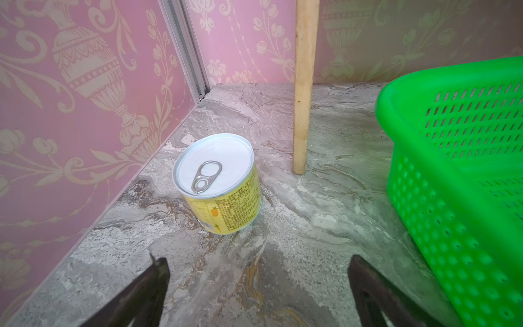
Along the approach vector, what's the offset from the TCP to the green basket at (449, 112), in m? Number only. 0.108
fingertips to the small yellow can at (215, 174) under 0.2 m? Yes
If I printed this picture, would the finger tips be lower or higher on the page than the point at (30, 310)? Higher
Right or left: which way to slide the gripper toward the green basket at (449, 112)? right
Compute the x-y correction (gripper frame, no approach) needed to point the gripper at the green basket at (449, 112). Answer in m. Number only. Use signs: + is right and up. (0.176, 0.048)
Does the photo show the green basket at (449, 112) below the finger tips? No
